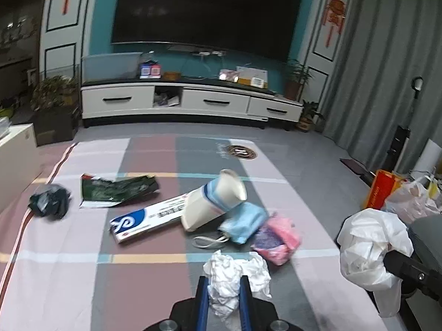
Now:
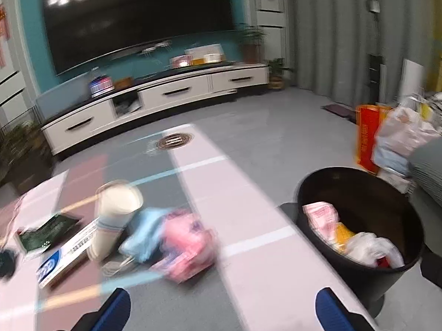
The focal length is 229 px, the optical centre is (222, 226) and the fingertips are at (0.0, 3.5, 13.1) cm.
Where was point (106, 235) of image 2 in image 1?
[210, 213]
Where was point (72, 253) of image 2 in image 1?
[160, 217]
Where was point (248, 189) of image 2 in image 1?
[307, 213]
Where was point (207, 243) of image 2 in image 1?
[299, 243]
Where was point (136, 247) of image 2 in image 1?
[236, 230]
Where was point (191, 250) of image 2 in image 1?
[289, 244]
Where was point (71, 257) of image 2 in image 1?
[159, 221]
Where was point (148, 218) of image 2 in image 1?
[248, 210]
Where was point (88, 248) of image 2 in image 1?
[180, 218]
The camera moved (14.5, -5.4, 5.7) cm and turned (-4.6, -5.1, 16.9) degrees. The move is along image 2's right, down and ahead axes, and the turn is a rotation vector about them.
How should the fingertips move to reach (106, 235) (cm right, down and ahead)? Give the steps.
In image 1: (210, 213)
Lens distortion: too large to triangulate
Depth ≈ 25.1 cm
Right of the camera ≈ -14.0 cm
Down from the camera ≈ 1.1 cm
From the fingertips = (right, down, depth) − fingertips = (-14.0, 1.1, 25.1) − (0.0, 3.5, 13.1) = (-14.0, -2.4, 12.0) cm
Would closing now pinch that exact spot? no
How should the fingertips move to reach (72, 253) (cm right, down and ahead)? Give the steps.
In image 1: (160, 217)
Lens distortion: too large to triangulate
Depth ≈ 26.8 cm
Right of the camera ≈ -20.8 cm
Down from the camera ≈ 3.8 cm
From the fingertips = (right, down, depth) − fingertips = (-20.8, 3.8, 26.8) − (0.0, 3.5, 13.1) = (-20.8, 0.3, 13.7) cm
Would closing now pinch that exact spot? no
